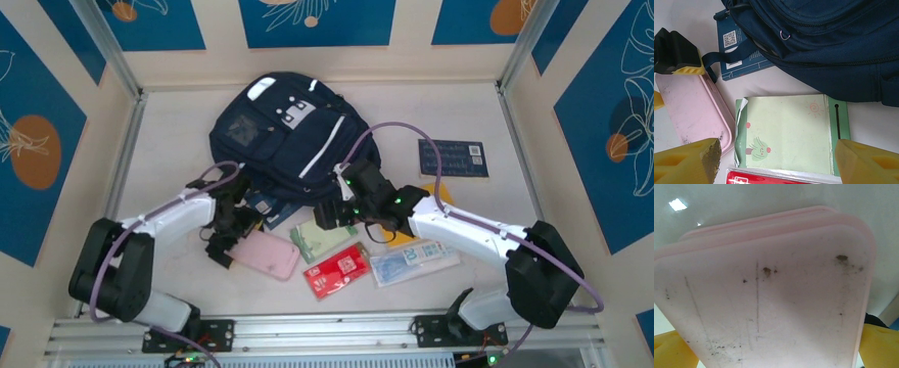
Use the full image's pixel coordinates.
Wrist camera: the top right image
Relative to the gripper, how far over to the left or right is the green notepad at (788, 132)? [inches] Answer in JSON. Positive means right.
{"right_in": 0.5}
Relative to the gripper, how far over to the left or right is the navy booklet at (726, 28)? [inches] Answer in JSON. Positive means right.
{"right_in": -3.4}
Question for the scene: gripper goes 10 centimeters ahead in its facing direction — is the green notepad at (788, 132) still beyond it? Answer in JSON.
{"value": false}
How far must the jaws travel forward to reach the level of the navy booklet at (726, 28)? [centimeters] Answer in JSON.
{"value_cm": 21.0}
